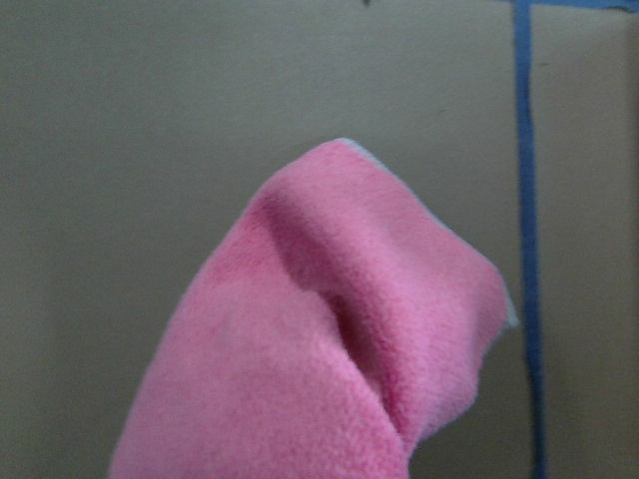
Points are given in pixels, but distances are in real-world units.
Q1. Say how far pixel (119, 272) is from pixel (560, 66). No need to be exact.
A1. 25 cm

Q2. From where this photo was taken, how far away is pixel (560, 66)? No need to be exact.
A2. 25 cm

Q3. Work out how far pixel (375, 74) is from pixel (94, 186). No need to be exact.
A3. 14 cm

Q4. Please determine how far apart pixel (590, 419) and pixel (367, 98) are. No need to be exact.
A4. 21 cm

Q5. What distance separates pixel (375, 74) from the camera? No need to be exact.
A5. 23 cm

